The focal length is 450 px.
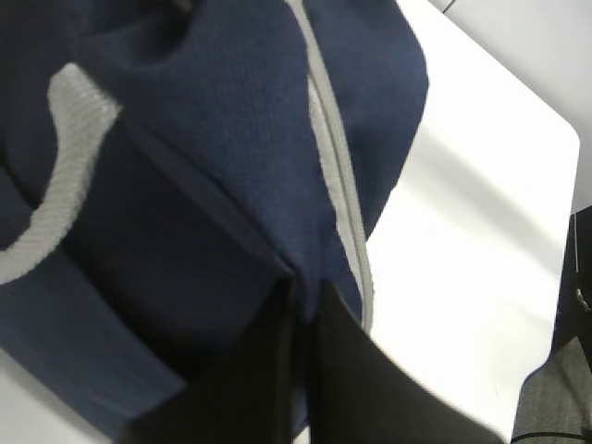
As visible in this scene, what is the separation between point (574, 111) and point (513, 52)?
11.7 centimetres

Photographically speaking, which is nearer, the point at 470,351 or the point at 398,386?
the point at 398,386

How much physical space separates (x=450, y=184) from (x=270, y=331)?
0.39 meters

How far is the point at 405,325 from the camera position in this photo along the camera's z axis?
0.34 m

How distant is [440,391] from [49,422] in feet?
0.81

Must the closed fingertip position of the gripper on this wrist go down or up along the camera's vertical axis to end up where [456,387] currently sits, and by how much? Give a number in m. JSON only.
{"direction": "down", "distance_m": 0.098}

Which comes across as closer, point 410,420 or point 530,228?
point 410,420

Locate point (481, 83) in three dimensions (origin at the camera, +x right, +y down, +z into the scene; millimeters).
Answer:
(228, -152, 566)

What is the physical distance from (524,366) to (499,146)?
0.814ft

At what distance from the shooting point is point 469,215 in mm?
431

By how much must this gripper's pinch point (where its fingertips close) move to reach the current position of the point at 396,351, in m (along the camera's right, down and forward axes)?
(0.069, 0.071, 0.204)

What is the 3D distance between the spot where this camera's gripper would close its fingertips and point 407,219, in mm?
291

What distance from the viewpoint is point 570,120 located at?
637 millimetres

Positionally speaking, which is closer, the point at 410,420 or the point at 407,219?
the point at 410,420

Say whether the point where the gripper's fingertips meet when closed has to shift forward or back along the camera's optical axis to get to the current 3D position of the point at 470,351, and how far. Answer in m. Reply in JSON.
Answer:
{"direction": "forward", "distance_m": 0.232}

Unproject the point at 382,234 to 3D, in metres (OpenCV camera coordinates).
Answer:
(0.071, 0.023, 0.374)

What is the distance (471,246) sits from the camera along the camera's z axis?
41.1 centimetres

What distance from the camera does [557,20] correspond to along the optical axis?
57.8 centimetres

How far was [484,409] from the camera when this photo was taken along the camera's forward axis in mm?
332

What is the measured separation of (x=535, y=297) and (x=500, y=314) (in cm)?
5.2

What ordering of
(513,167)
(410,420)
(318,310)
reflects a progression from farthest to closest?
1. (513,167)
2. (318,310)
3. (410,420)

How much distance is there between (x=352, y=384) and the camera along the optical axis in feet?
0.23

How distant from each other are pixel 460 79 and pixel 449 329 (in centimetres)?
32.7

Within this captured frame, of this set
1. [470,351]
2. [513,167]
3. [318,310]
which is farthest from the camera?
[513,167]

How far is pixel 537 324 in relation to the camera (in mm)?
397

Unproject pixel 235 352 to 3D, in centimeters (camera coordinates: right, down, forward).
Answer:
(-1.1, 2.6, 8.1)

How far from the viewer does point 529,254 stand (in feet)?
1.44
